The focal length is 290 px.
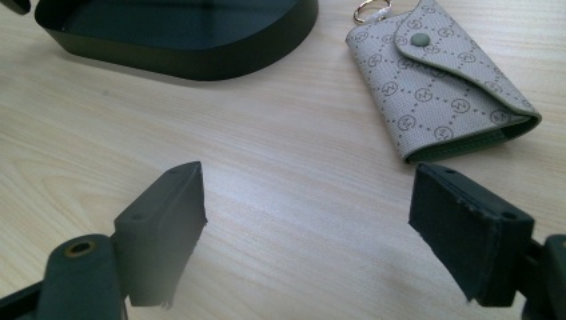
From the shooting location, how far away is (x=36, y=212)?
0.616 ft

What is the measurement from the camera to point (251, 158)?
0.584 ft

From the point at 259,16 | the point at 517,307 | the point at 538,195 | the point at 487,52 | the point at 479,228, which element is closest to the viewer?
the point at 479,228

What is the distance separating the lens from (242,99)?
20.6cm

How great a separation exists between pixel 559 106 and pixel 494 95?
5.5cm

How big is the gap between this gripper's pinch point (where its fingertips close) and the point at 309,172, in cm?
5.3

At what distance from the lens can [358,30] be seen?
0.628ft

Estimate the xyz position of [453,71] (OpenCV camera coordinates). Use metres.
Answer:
(0.087, -0.045, 0.146)

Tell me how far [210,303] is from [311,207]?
68 mm

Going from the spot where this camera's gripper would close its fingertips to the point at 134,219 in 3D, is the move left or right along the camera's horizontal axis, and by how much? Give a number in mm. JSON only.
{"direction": "left", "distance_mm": 41}

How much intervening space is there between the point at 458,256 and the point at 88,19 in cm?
39.9

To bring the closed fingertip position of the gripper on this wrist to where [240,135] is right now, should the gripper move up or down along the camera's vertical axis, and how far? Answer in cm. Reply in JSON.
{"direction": "up", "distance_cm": 2.2}

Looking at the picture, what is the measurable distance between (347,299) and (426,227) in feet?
0.188

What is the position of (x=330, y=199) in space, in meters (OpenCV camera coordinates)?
(0.025, 0.021, 0.154)

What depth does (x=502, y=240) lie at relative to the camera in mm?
64

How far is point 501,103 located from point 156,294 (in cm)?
16.3

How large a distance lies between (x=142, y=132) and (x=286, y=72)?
0.369 ft

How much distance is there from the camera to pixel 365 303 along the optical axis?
0.414 ft

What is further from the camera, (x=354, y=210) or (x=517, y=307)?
(x=354, y=210)

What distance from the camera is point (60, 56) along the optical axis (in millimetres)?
288

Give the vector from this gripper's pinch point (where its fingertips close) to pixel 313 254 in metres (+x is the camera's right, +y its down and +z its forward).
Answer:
(0.006, 0.039, 0.029)

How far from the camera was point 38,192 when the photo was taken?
0.646 ft

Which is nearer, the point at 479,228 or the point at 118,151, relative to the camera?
the point at 479,228

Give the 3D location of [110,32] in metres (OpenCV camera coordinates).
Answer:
(-0.176, -0.130, 0.294)

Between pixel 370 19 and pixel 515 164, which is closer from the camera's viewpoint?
pixel 515 164

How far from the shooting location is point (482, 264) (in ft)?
0.223

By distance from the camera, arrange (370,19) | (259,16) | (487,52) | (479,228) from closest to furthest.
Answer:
(479,228)
(487,52)
(370,19)
(259,16)
